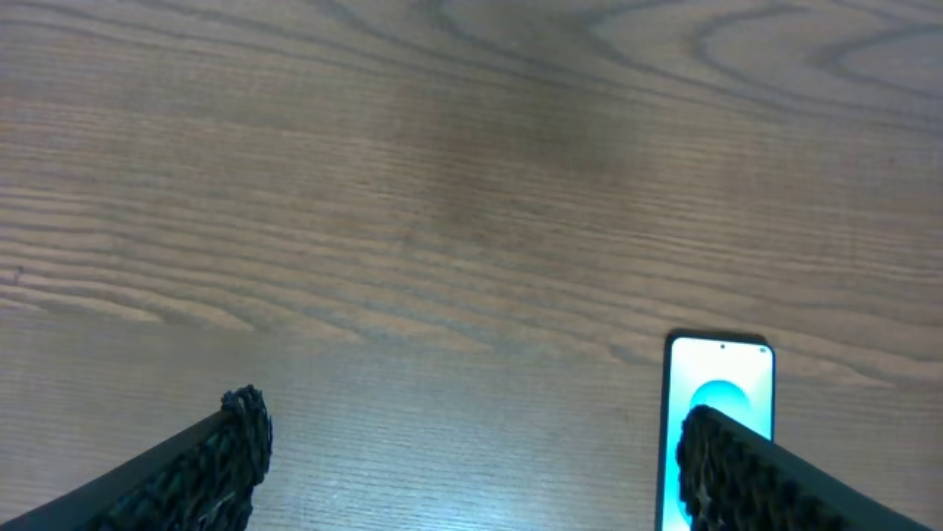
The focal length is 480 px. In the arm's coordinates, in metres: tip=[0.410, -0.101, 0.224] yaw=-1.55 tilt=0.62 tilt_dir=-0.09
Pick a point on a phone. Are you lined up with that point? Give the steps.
Phone: at (718, 375)
Where the gripper would land if lowered vertically: (445, 371)
Gap right in the picture ≈ 0.186 m
Gap up in the picture ≈ -0.003 m
Picture right, in the arm's axes = (cos(yaw), sin(yaw)) = (cos(-1.55), sin(-1.55)) = (0.021, -1.000)
Picture up, in the arm's axes = (-sin(yaw), cos(yaw)) = (1.000, 0.021)
Move = gap right × picture right + gap up × picture up = 0.186 × (0.021, -1.000) + (-0.003) × (1.000, 0.021) = (0.001, -0.186) m
Target = tip + move = (0.410, -0.101) + (0.001, -0.186) = (0.411, -0.287) m
Length of the move = √(0.001² + (-0.186)²) = 0.186 m
Lined up (within 0.02 m)? 0.186 ≥ 0.02, so no
